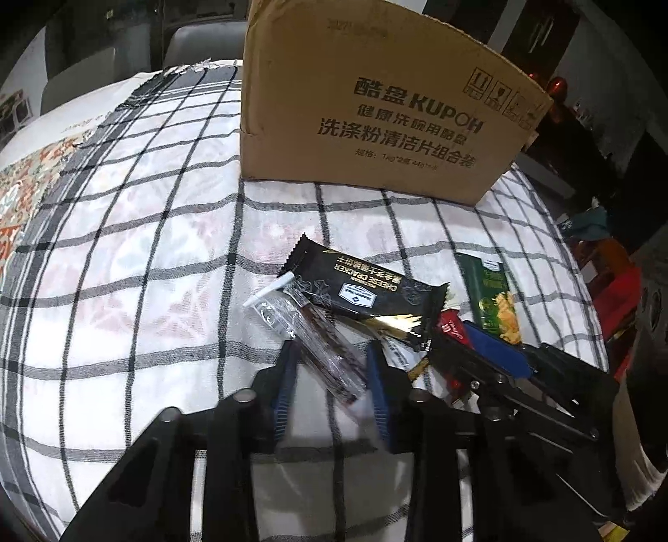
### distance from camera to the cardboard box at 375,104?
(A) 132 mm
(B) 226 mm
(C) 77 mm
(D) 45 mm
(A)

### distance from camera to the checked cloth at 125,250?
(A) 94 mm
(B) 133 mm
(B)

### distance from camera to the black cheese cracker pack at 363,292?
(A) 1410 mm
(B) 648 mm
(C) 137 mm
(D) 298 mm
(C)

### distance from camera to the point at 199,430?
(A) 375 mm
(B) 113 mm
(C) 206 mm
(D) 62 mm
(D)

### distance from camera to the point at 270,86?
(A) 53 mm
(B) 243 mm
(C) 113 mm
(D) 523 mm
(C)

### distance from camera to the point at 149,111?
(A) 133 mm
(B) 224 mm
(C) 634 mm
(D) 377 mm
(B)

